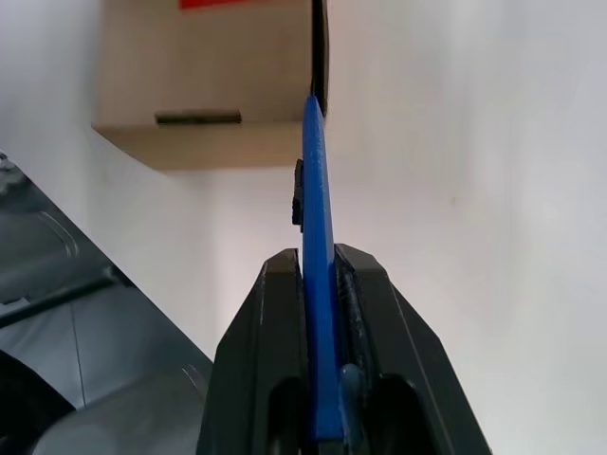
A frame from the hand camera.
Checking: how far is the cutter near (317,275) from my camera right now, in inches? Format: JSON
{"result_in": 3}
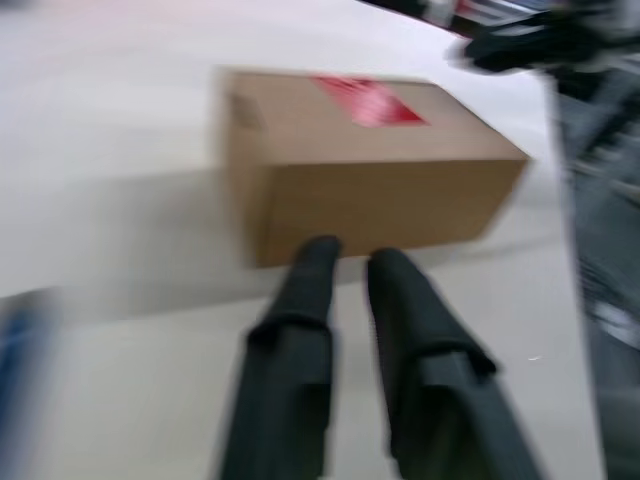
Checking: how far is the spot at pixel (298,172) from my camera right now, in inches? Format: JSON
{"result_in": 6}
